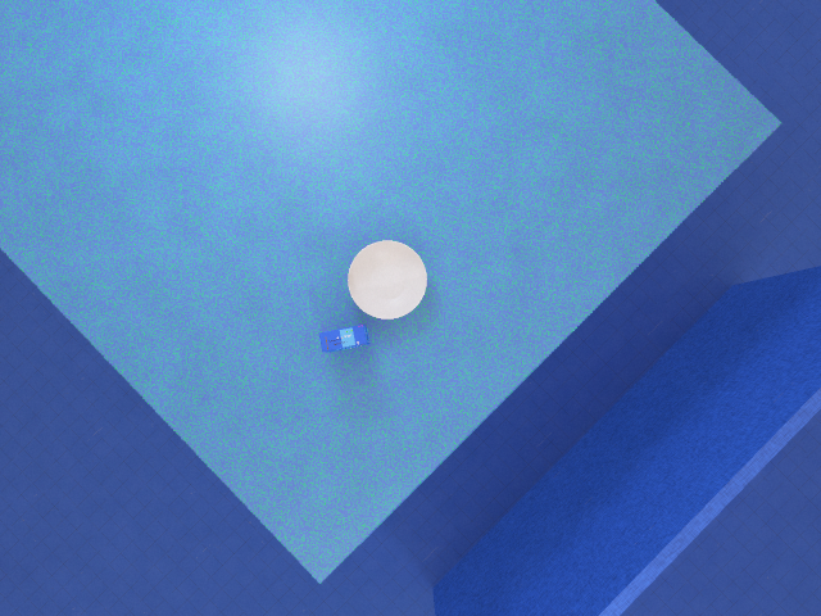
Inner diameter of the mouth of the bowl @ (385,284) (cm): 11.5
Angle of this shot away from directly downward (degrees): 4
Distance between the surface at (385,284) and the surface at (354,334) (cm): 12.0
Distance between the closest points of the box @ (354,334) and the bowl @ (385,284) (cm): 1.7
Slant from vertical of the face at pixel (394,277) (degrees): 90
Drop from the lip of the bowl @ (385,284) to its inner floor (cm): 3.1
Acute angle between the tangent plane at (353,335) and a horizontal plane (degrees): 0
